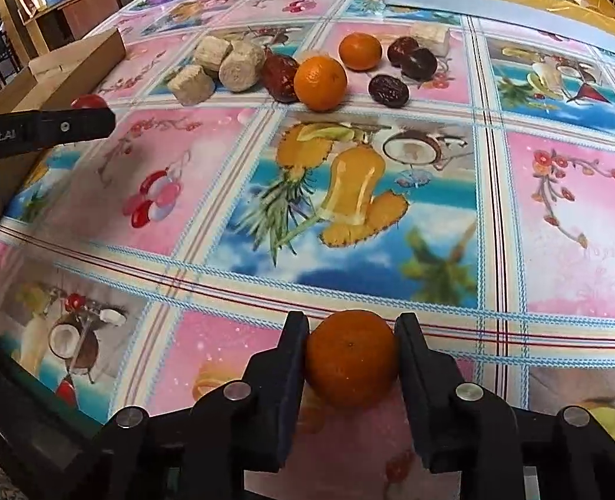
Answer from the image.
Prompt: What's the distance to the point at column 200, row 426 from the camera position? Report lengths in centimeters.
Response: 6.8 cm

Prompt: What's the camera depth reading for the point at column 476, row 431? Report lengths in centimeters.
Response: 6.2 cm

Prompt: Pick the nearer of the point at column 171, row 133 and the point at column 69, row 267.
Response: the point at column 69, row 267

Prompt: distance the point at column 496, row 74 and the point at column 69, row 267
Report lengths in centimeters.
Response: 33.2 cm

